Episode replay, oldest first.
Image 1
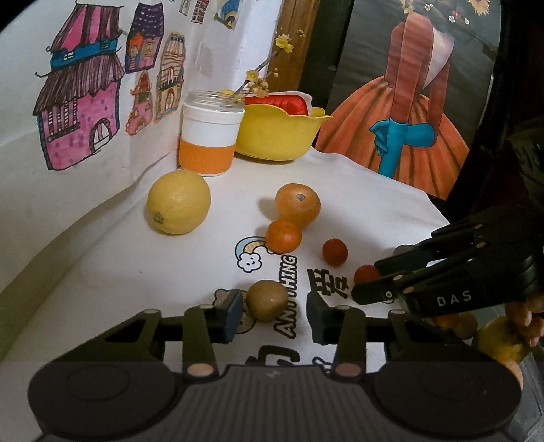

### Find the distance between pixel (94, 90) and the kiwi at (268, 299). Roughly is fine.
~19 centimeters

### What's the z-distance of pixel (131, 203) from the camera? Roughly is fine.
~23 centimeters

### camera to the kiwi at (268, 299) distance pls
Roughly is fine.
~16 centimeters

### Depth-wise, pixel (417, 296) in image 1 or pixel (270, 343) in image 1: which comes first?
pixel (417, 296) in image 1

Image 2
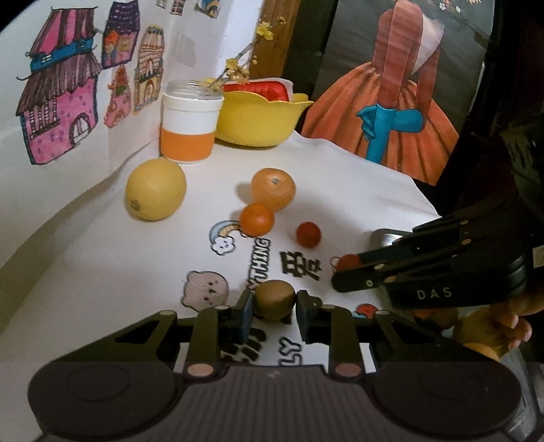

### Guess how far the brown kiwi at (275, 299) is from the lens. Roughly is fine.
~15 centimeters

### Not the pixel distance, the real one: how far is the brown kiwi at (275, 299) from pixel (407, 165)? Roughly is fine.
~89 centimeters

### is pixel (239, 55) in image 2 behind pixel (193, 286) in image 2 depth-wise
yes

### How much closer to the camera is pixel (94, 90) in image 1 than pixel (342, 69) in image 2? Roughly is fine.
52 centimeters

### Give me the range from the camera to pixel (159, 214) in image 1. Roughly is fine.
~19 centimeters

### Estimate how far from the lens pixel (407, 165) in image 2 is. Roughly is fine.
~82 centimeters

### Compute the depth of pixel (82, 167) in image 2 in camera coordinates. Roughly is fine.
~15 centimeters

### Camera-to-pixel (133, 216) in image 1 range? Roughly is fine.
~22 centimeters

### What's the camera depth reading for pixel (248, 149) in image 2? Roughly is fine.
~41 centimeters

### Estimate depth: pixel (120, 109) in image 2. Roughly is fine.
~18 centimeters

